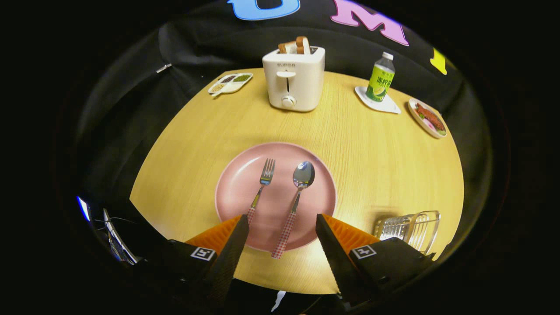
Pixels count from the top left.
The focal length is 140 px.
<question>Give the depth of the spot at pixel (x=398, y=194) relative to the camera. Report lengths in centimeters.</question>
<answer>20.9 cm</answer>
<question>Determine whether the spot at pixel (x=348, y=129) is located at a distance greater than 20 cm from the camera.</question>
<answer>yes</answer>
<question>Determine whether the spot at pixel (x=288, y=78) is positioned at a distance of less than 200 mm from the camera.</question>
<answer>no</answer>
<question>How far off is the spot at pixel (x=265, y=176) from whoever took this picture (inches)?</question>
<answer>9.9 in</answer>
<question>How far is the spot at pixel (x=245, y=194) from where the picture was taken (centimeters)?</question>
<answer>23.7 cm</answer>
